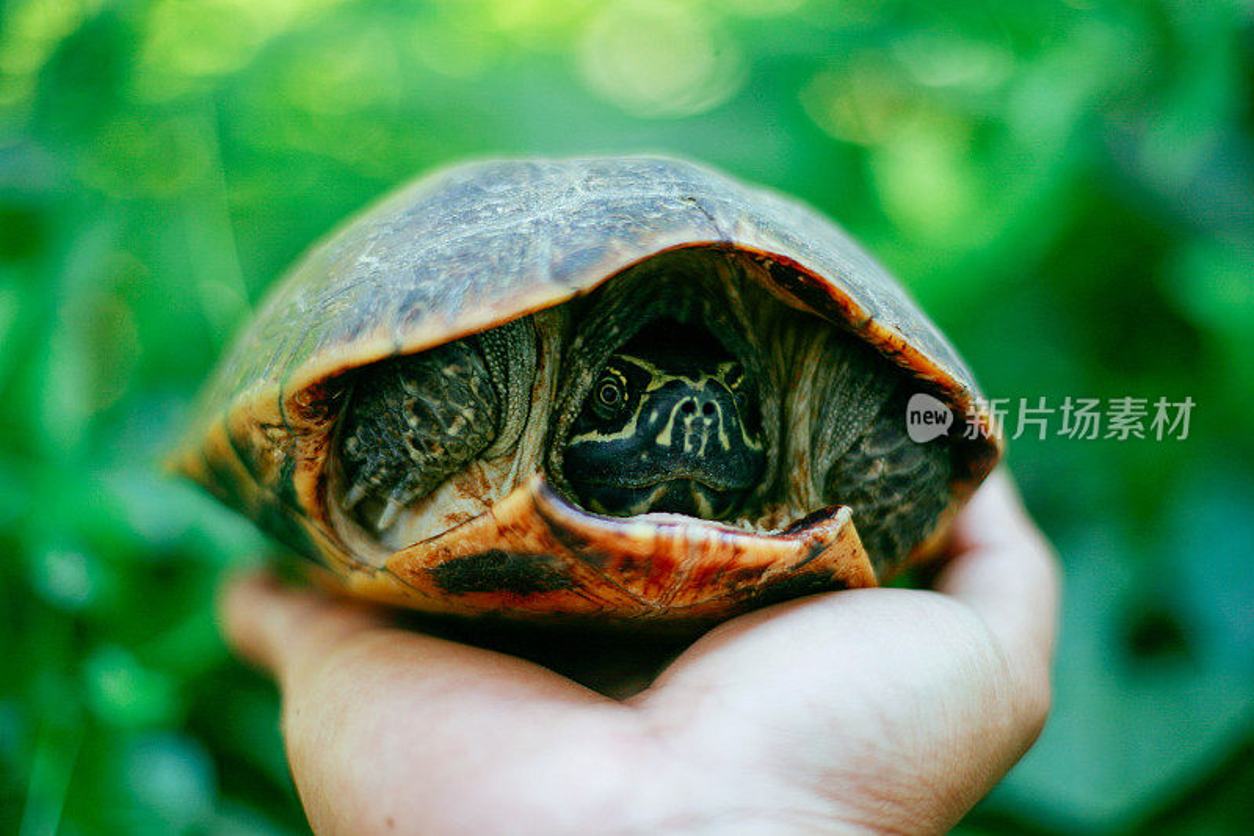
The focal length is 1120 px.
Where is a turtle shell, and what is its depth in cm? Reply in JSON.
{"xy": [511, 276], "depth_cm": 12.8}
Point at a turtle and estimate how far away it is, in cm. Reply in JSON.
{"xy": [591, 400], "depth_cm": 15.0}
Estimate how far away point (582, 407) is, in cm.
15.0
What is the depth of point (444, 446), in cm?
14.0
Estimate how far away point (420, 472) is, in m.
0.142
